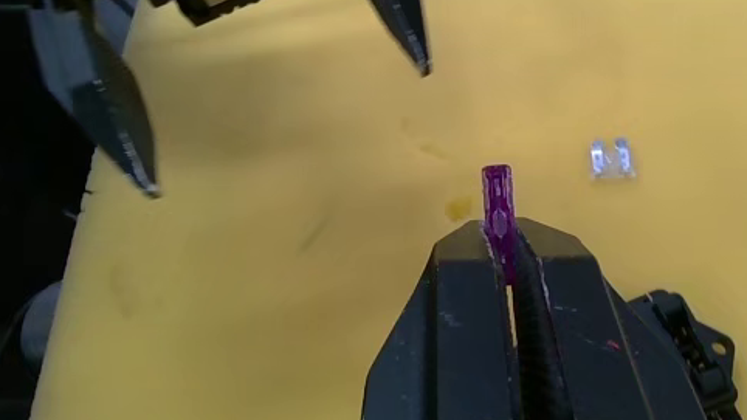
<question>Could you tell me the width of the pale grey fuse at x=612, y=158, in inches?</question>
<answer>Approximately 0.7 in.</answer>
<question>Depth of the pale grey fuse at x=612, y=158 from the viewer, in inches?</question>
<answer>Approximately 10.1 in.</answer>
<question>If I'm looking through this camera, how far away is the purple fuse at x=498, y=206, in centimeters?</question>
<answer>Approximately 10.0 cm.</answer>
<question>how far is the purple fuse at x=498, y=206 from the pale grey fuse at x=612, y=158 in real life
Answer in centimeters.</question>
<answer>Approximately 16.8 cm.</answer>
